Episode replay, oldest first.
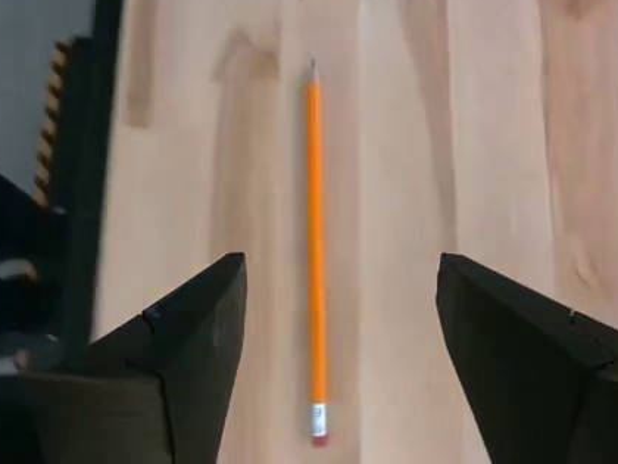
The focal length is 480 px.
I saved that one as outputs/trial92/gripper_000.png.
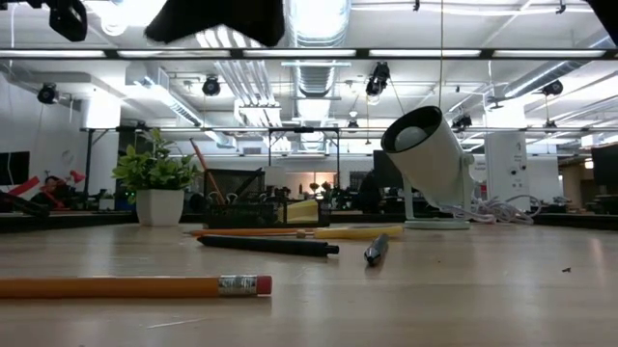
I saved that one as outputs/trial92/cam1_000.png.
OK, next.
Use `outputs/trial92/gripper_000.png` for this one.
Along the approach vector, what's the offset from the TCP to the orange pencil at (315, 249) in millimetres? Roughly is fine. 123 mm from the fingertips.
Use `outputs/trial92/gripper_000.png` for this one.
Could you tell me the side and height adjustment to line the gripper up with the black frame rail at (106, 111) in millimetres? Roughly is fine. Approximately 128 mm to the left and 2 mm up.
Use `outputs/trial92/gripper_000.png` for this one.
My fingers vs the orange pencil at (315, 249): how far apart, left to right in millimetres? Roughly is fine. 5 mm to the left, approximately.
